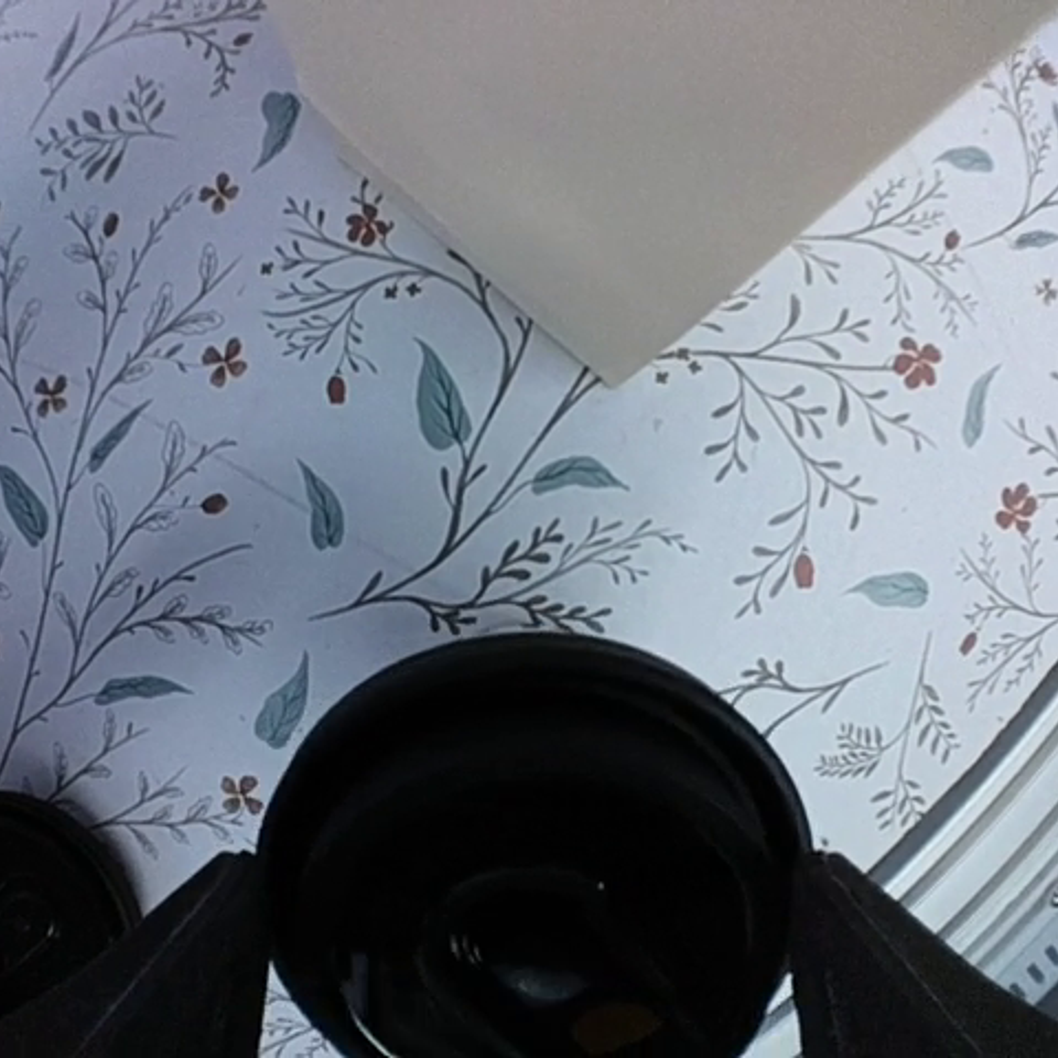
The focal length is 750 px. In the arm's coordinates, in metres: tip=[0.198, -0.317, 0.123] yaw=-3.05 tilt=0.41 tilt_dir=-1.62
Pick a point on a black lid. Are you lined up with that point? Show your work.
Black lid: at (7, 893)
Where the gripper would land: (529, 898)
Gap right in the image ≈ -0.165 m
Gap up in the image ≈ -0.072 m
Image right, in the arm's axes = (cos(yaw), sin(yaw)) = (cos(-3.05), sin(-3.05)) = (-0.996, -0.091)
Image up, in the arm's axes = (-sin(yaw), cos(yaw)) = (0.091, -0.996)
Move = gap right × image right + gap up × image up = -0.165 × (-0.996, -0.091) + (-0.072) × (0.091, -0.996) = (0.158, 0.087) m
New position = tip + move = (0.198, -0.317) + (0.158, 0.087) = (0.356, -0.230) m
Length of the move = √(0.158² + 0.087²) = 0.180 m
Lined up (within 0.02 m)? 0.180 ≥ 0.02, so no
